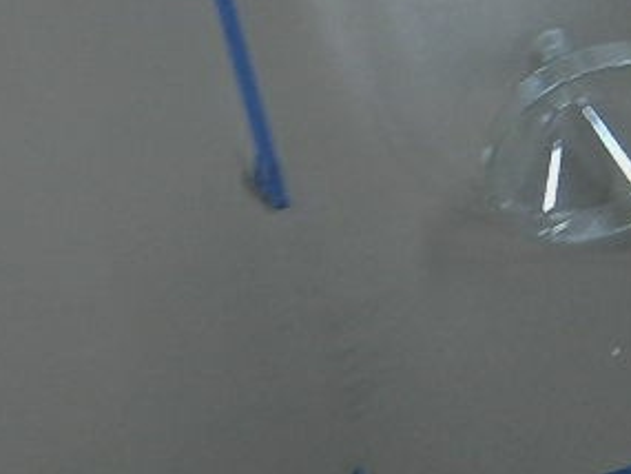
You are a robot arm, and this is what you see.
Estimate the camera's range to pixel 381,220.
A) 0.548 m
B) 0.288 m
A) 0.548 m

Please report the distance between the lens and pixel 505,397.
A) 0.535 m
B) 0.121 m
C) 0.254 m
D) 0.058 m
A) 0.535 m

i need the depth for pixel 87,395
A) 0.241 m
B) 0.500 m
B) 0.500 m

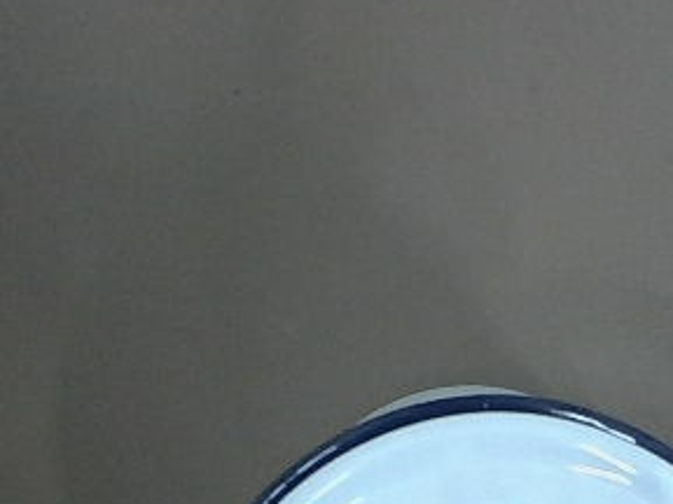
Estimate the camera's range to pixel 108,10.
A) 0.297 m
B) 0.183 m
A) 0.297 m

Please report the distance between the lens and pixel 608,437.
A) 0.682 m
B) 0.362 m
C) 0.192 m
C) 0.192 m

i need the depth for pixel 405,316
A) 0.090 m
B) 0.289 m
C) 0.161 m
B) 0.289 m

